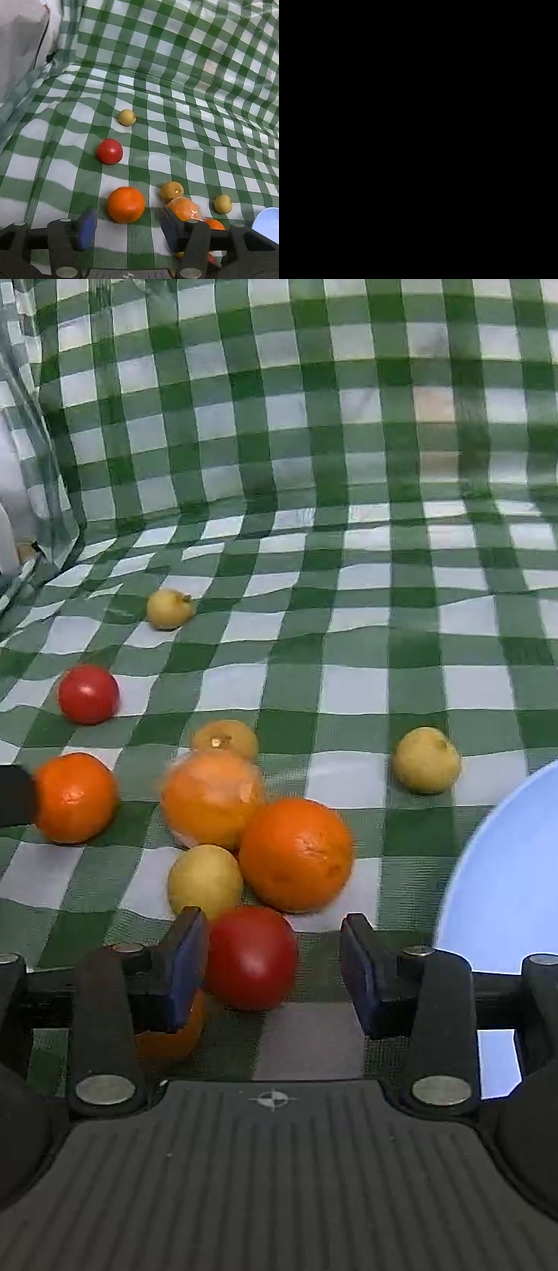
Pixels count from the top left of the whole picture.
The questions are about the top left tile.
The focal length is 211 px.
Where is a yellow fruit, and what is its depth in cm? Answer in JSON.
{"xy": [126, 117], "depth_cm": 30.7}
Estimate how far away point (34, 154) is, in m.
0.221
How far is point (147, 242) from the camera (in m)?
0.200
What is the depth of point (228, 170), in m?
0.326
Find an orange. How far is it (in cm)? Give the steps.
Position in the image: (125, 204)
Endpoints: (106, 204), (145, 204)
Size in the image = 145 - 106 = 39 px
True size: about 3.8 cm
Depth = focal length * true size / size in the image = 211 * 3.8 / 39 = 20.6 cm
